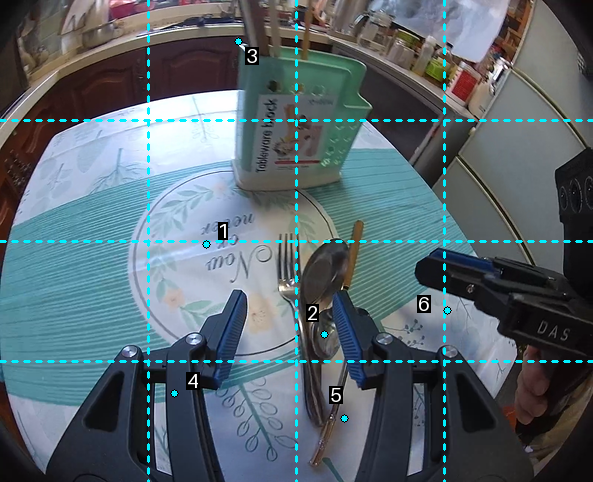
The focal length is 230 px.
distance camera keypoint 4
Approx. 48 millimetres
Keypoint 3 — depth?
Approx. 726 millimetres
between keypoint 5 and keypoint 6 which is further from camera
Keypoint 6
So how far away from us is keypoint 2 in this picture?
Approx. 153 millimetres
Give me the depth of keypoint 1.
Approx. 179 millimetres
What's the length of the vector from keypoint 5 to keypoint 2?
Approx. 70 millimetres
